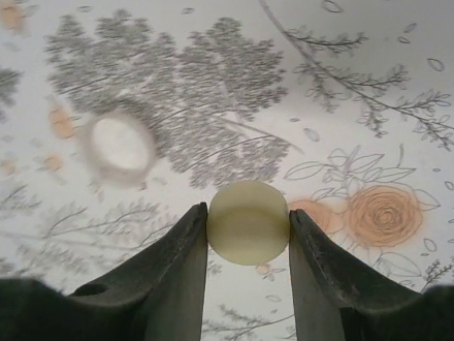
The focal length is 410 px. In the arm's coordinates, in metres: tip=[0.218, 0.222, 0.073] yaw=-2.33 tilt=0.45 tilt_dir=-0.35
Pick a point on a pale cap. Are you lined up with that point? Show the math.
Pale cap: at (248, 219)
Where the gripper would land: (249, 214)
Gap right in the picture ≈ 0.002 m
Gap up in the picture ≈ 0.006 m
Picture right, in the arm's axes = (cos(yaw), sin(yaw)) = (cos(-2.33), sin(-2.33)) = (-0.688, -0.725)
Picture up, in the arm's axes = (-sin(yaw), cos(yaw)) = (0.725, -0.688)
Move = gap right × picture right + gap up × picture up = 0.002 × (-0.688, -0.725) + 0.006 × (0.725, -0.688) = (0.003, -0.006) m
New position = tip + move = (0.218, 0.222) + (0.003, -0.006) = (0.221, 0.216) m
Length of the move = √(0.003² + (-0.006)²) = 0.007 m
Lined up (within 0.02 m)? 0.007 < 0.02, so yes
